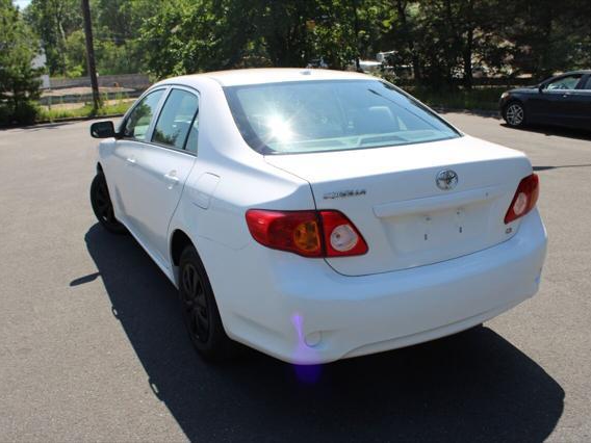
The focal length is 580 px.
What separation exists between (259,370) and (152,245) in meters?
1.50

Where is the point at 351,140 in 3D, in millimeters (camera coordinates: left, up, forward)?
(-312, 452, 3241)

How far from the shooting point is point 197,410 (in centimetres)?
304

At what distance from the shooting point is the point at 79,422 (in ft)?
9.79

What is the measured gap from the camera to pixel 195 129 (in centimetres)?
364

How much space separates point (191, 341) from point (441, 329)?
1588mm

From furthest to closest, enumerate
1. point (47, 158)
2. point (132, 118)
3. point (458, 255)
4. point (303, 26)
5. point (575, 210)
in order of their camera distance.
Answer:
point (303, 26)
point (47, 158)
point (575, 210)
point (132, 118)
point (458, 255)

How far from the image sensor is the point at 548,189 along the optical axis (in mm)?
7779

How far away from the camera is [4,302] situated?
4.67 m

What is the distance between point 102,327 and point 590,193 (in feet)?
20.8

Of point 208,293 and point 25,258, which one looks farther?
point 25,258

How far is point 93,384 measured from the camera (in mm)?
3346

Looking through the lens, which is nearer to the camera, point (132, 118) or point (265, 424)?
point (265, 424)

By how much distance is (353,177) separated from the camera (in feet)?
8.63

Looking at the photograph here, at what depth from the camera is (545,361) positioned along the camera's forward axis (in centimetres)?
340

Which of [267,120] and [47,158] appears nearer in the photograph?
[267,120]

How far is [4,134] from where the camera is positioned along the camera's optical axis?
20085 millimetres

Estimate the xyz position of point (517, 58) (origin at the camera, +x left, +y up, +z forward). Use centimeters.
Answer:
(-920, 675, 2394)

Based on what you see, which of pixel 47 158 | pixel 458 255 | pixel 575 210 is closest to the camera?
pixel 458 255

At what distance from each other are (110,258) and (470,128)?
11829 mm

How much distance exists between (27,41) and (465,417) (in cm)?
2536

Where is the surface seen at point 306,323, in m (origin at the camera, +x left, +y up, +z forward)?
(-0.05, -0.46, 2.60)

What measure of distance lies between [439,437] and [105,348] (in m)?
2.19
